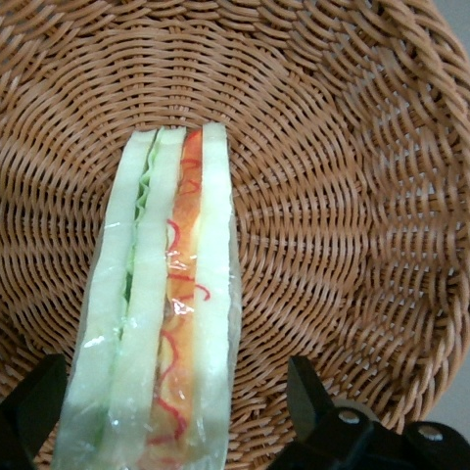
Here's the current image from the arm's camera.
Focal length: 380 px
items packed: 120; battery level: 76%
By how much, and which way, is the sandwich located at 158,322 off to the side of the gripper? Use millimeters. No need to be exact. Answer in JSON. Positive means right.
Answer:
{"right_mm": -4}
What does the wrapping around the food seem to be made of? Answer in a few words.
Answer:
Clear plastic film
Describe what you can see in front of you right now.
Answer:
A wrapped sandwich with pale bread and a green and an orange-red layer of filling is lying in a round, brown woven basket. Two dark gripper fingers reach in from the bottom of the view. A bit of plain grey surface shows beyond the basket's rim.
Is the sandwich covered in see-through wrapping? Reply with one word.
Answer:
Yes
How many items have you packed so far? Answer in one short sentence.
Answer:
I have packed 120 items so far.
